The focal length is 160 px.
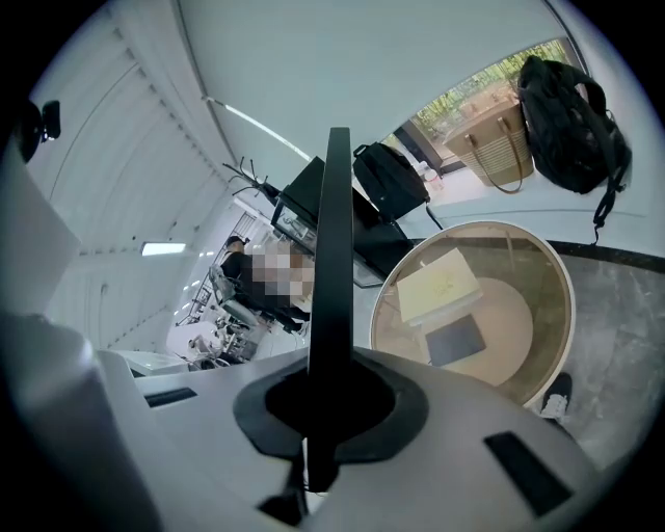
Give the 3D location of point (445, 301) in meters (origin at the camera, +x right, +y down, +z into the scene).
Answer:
(0.282, 0.088, 0.350)

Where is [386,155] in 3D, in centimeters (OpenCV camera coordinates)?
(30.2, -66.9, 79.3)

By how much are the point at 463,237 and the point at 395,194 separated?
56.0 cm

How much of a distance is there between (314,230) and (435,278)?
840 millimetres

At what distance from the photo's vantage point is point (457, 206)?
0.645 meters

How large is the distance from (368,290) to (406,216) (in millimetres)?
812

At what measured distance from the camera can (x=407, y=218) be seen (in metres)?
1.029

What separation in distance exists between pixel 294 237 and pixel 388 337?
1.049 m

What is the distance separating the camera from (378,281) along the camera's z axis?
4.373ft

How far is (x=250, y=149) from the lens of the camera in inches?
68.86

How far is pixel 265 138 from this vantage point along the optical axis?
1.380m

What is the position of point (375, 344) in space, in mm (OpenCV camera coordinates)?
(150, 285, 538)

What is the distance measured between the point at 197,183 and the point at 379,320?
3912mm

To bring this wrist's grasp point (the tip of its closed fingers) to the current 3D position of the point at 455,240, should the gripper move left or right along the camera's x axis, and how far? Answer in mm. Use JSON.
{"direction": "right", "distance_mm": 459}

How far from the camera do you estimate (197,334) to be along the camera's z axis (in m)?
3.356

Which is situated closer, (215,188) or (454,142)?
(454,142)

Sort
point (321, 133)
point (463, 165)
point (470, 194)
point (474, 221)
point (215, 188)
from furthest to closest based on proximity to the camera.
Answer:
point (215, 188)
point (321, 133)
point (463, 165)
point (470, 194)
point (474, 221)

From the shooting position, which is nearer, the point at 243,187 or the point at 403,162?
the point at 403,162

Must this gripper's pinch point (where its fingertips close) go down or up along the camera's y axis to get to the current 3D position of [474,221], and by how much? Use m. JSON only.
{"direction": "up", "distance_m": 0.212}

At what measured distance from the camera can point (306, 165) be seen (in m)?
1.532

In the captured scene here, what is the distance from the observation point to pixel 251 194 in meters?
3.338

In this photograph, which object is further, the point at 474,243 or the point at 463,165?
the point at 463,165

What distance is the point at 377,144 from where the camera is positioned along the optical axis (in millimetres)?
788

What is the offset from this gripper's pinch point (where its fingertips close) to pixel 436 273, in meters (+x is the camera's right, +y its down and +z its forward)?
(0.303, -0.035, 0.304)

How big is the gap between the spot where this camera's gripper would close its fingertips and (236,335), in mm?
5162

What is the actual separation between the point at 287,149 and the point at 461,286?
1889 millimetres

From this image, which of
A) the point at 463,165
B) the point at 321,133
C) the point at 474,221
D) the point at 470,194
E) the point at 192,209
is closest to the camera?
the point at 474,221
